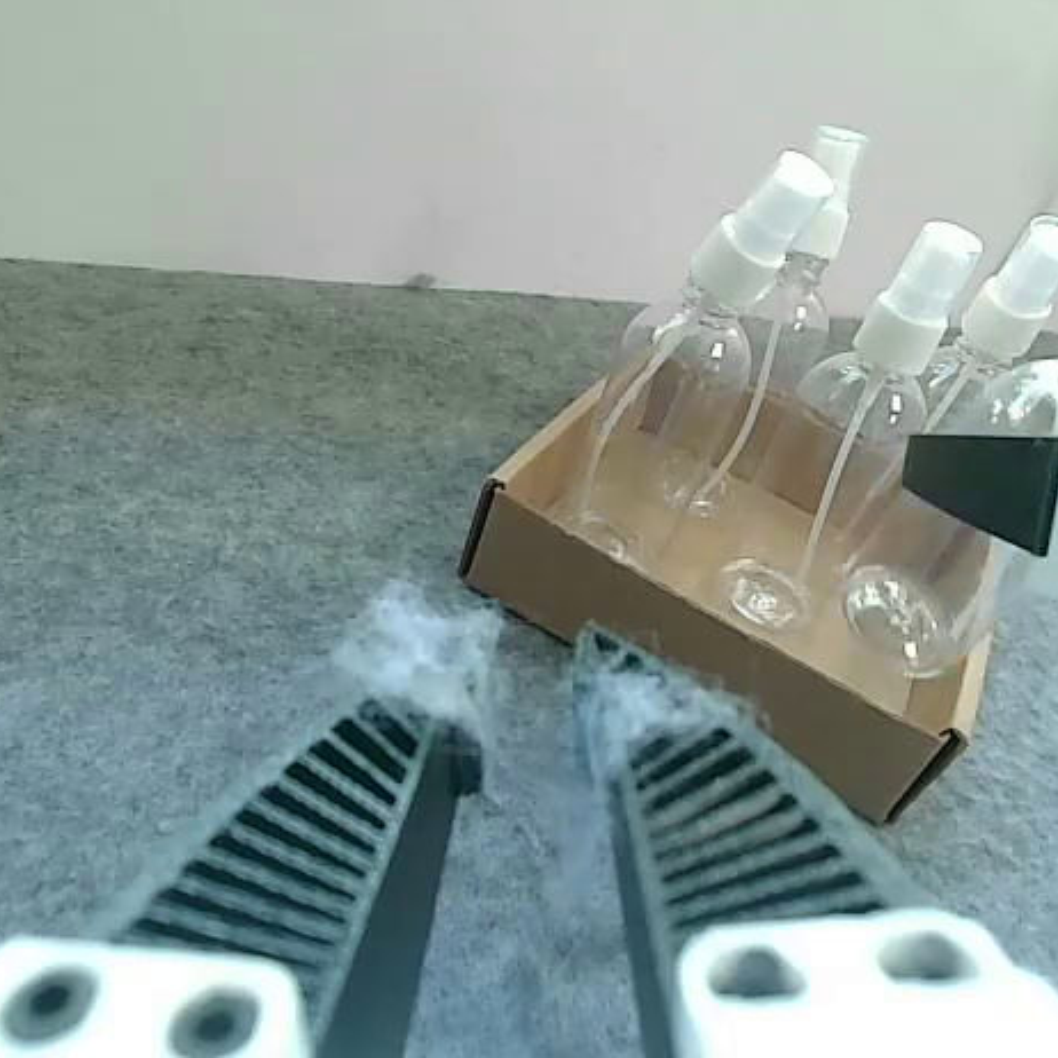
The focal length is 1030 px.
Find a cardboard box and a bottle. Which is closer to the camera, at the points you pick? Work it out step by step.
Cardboard box: pixel (875, 731), depth ≈ 28.3 cm
Bottle: pixel (678, 381), depth ≈ 32.6 cm
Comparison: 28.3 < 32.6
Answer: cardboard box
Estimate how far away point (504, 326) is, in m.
0.507
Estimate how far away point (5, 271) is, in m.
0.412
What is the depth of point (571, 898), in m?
0.258
